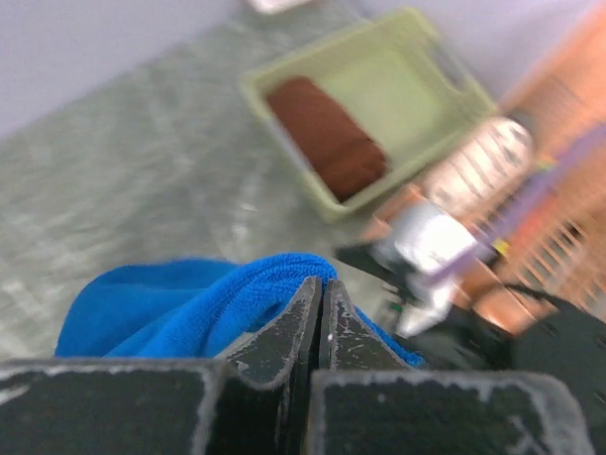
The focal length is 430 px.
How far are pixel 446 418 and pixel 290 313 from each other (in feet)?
0.253

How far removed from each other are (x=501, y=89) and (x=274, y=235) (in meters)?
0.399

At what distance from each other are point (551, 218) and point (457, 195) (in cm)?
13.2

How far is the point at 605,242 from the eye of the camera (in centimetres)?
58.1

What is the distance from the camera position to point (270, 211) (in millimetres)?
571

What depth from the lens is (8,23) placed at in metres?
0.462

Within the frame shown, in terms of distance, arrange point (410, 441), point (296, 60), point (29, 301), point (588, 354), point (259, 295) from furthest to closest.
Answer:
point (296, 60), point (29, 301), point (588, 354), point (259, 295), point (410, 441)

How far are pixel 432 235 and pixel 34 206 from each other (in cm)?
49.0

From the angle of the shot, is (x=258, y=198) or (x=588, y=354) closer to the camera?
(x=588, y=354)

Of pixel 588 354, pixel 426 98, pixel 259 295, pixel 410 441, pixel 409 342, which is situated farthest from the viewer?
pixel 426 98

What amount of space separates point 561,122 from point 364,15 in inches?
14.11

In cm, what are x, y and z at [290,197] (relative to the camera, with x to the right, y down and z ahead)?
(-1.5, -4.0, 58.1)

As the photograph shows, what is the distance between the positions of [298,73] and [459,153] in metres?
0.243

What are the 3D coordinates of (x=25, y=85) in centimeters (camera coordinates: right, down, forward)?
(-32.0, -16.4, 52.7)

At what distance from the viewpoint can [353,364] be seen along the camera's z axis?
0.075m

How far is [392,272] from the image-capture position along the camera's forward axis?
24.0 centimetres

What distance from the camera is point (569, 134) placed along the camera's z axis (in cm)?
53.4

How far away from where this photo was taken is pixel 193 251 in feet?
1.776

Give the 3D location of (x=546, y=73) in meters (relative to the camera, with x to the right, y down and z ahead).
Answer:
(0.316, -0.200, 0.527)

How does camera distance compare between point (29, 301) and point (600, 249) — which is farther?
point (600, 249)

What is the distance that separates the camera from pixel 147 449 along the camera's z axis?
31 mm

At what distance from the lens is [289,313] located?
10.6cm
